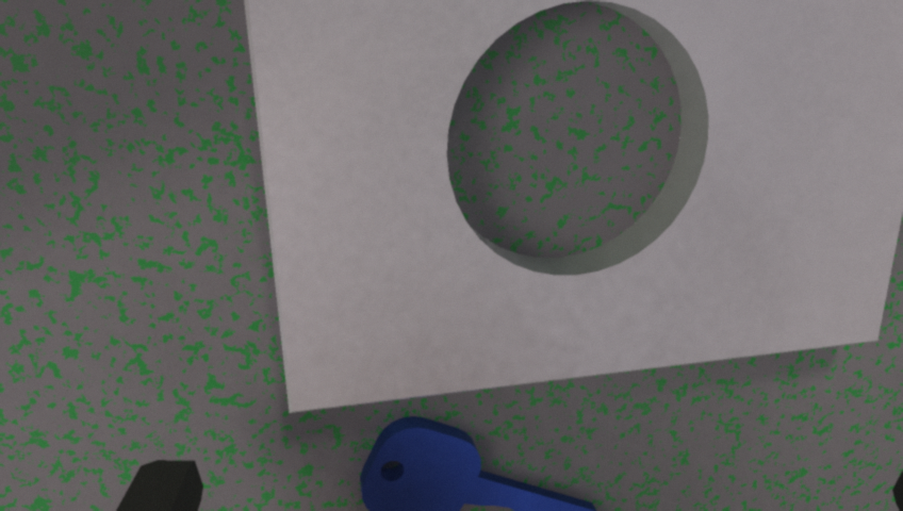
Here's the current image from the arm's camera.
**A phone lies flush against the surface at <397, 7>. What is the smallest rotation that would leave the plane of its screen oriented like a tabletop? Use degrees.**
0°.

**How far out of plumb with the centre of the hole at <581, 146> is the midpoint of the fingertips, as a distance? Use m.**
0.043 m.

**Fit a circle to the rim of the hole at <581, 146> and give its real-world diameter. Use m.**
0.040 m.

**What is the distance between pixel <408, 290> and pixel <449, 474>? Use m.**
0.037 m.

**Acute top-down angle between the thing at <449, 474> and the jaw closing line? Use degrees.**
26°.

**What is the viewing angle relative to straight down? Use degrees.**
22°.

